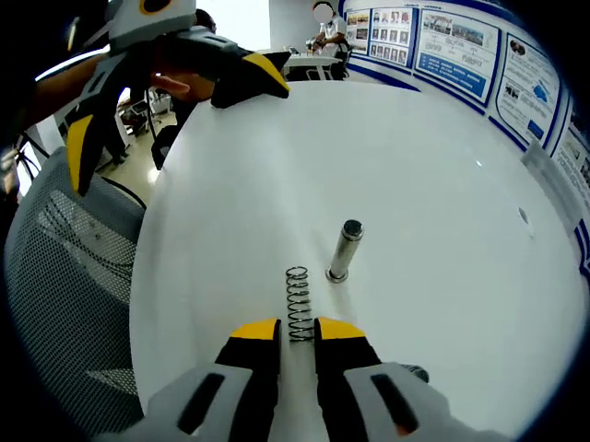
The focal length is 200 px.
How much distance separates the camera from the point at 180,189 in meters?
0.204

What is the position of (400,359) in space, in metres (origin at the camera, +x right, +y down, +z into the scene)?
(0.070, 0.091, 0.098)

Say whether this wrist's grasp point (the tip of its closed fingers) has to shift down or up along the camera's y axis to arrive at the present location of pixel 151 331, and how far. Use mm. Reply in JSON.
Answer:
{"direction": "down", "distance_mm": 22}

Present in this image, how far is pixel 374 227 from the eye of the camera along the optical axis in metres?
0.164

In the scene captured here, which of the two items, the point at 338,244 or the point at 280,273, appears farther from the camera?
the point at 280,273

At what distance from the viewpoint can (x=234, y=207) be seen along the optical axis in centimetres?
18.2

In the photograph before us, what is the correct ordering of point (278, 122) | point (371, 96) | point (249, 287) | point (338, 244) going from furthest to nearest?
point (371, 96), point (278, 122), point (249, 287), point (338, 244)

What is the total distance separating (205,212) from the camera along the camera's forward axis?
0.590ft

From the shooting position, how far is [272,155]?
0.234 m

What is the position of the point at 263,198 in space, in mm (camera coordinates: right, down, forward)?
(-35, -29, 188)

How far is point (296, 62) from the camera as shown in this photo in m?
1.398

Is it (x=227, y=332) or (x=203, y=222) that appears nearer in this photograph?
(x=227, y=332)

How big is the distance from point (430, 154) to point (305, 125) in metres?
0.210

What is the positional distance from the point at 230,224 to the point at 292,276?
0.248ft

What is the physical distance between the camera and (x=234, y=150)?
24.7 centimetres

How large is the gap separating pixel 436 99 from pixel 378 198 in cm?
86.5

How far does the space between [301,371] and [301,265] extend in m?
0.078

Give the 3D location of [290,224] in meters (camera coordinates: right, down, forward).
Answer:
(-0.007, -0.003, 0.168)

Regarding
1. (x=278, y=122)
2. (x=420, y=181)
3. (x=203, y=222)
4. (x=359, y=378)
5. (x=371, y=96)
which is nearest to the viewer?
(x=359, y=378)

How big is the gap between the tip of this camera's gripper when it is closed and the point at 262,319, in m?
0.029

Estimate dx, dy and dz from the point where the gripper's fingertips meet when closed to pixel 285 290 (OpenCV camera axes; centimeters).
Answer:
(-1.3, -1.7, 0.8)

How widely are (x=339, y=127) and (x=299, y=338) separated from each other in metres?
0.298

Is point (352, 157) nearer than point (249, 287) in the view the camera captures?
No

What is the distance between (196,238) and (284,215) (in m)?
0.084

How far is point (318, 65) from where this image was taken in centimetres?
145.3

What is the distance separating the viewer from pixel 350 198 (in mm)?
185

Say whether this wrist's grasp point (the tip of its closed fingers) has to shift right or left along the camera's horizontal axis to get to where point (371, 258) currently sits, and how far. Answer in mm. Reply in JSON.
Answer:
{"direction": "right", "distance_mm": 54}
